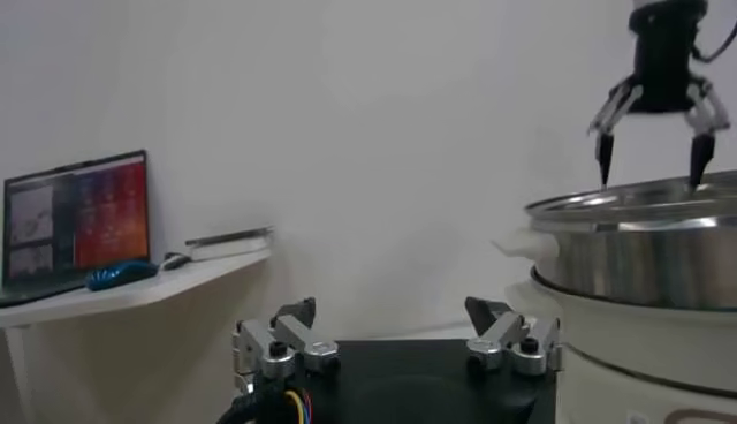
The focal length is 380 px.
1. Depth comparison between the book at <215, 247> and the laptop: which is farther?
the laptop
